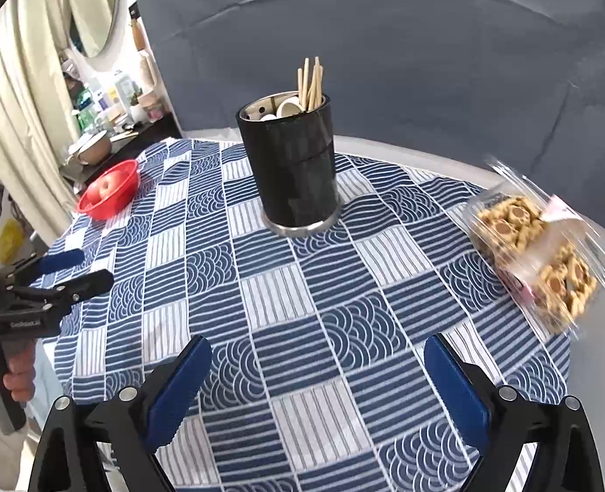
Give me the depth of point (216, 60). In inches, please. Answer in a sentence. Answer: Measured from the camera, point (216, 60) is 19.4 in away.
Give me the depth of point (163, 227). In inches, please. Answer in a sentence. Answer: Measured from the camera, point (163, 227) is 16.6 in away.
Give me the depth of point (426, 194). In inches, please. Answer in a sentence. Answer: Measured from the camera, point (426, 194) is 14.8 in away.
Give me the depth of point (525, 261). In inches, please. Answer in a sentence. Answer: Measured from the camera, point (525, 261) is 9.0 in away.
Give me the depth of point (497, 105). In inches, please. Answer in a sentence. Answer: Measured from the camera, point (497, 105) is 11.5 in away.
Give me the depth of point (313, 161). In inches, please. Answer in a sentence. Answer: Measured from the camera, point (313, 161) is 11.2 in away.
